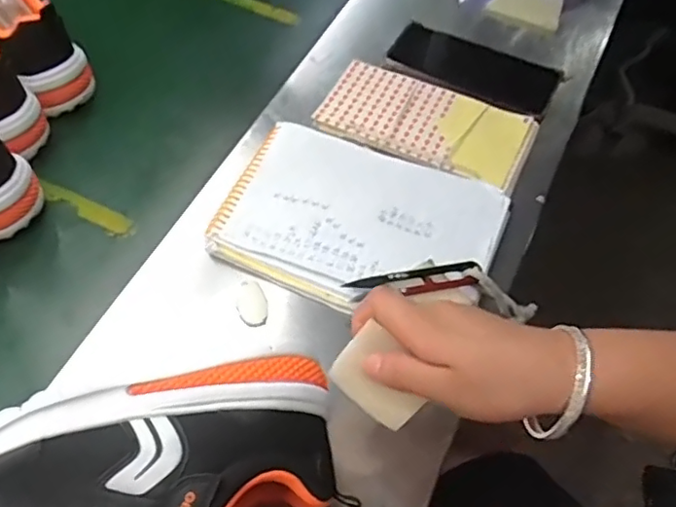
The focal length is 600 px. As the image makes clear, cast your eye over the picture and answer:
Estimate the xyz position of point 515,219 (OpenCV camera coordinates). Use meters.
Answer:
(0.145, -0.026, 0.540)

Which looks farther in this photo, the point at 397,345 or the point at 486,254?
the point at 486,254

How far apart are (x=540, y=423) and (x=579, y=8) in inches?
26.35

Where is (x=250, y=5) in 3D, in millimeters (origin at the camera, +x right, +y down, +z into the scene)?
(-109, -297, 761)

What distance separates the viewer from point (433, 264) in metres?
0.49

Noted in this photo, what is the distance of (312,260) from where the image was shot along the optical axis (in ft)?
1.58

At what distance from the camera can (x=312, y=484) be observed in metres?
0.33

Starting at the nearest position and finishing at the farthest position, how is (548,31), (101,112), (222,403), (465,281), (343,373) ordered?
1. (222,403)
2. (343,373)
3. (465,281)
4. (101,112)
5. (548,31)

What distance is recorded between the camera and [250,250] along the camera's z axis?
1.554 ft

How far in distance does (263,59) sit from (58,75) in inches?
10.80

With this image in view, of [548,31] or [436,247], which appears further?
[548,31]

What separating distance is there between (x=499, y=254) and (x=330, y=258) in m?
0.14

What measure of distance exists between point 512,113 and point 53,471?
504 mm

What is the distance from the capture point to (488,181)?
57.0cm

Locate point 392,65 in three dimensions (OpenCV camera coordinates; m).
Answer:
(0.050, -0.183, 0.640)

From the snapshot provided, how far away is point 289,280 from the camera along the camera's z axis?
46.3 cm

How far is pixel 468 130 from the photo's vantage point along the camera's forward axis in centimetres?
58.9

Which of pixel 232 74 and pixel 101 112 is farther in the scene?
pixel 232 74

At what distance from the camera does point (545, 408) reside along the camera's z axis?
1.064ft

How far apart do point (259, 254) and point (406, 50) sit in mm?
309

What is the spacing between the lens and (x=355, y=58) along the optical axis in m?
0.64

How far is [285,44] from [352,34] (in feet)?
0.45

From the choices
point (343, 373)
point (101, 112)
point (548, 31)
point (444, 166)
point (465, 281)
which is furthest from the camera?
point (548, 31)
